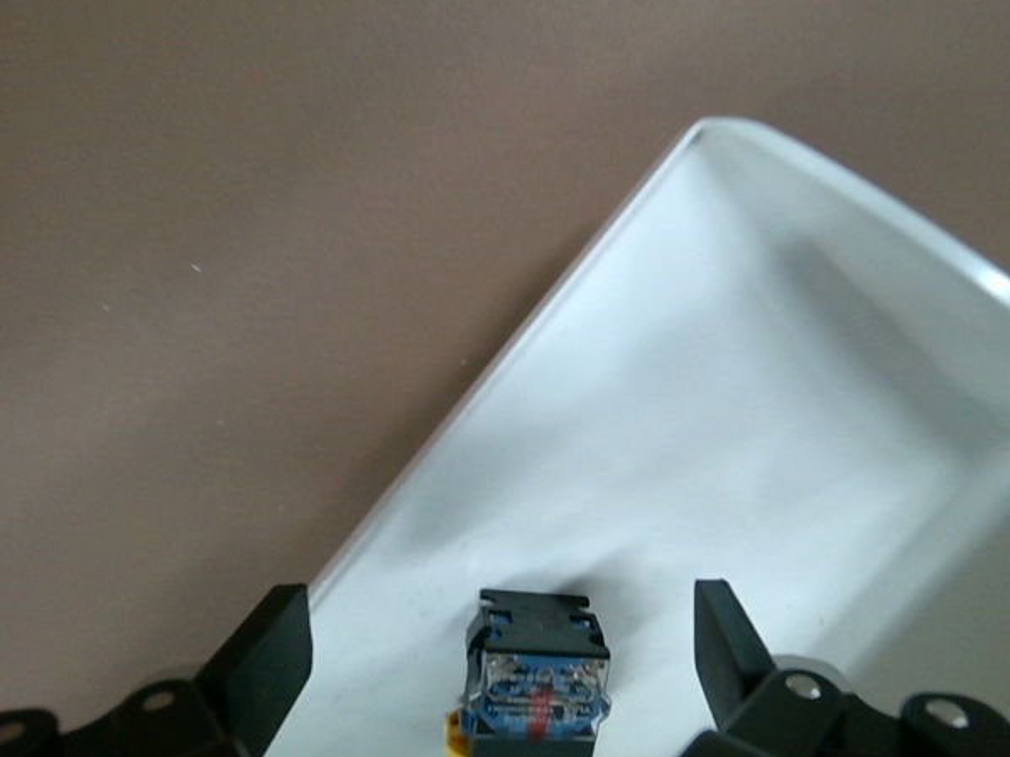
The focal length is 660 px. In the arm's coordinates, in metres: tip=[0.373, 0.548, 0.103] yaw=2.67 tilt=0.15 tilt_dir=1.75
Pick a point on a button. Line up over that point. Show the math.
Button: pixel (537, 666)
Spot straight below the gripper: (498, 549)
Offset right in the image ≈ 0.008 m
Offset up in the image ≈ -0.017 m
Image right, in the arm's axes = (cos(yaw), sin(yaw)) = (cos(2.67), sin(2.67)) = (-0.891, 0.454)
Image up, in the arm's axes = (-sin(yaw), cos(yaw)) = (-0.454, -0.891)
Move = offset right × image right + offset up × image up = 0.008 × (-0.891, 0.454) + (-0.017) × (-0.454, -0.891) = (0.001, 0.019) m
Goal = tip + move = (0.373, 0.548) + (0.001, 0.019) = (0.374, 0.567) m
Distance to move = √(0.001² + 0.019²) = 0.019 m
Lined up before moving (within 0.02 m)? 0.019 < 0.02, so yes
